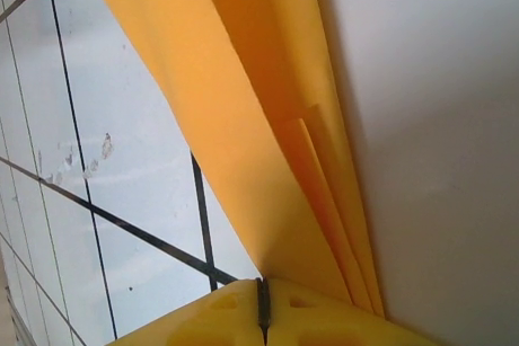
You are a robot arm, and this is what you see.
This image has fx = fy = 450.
Before grasping, in my camera's picture, do I need to go up or down to point straight at the paper plane at 225,58? Format: JSON
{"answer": "up"}
How far left/right must the TCP travel to sit in line with the paper plane at 225,58 (mm)? Format: JSON Count right as positive.
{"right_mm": -8}
How far ahead of your fingertips is the paper plane at 225,58, counting only the way the gripper faces (mm)? Format: JSON
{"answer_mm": 9}
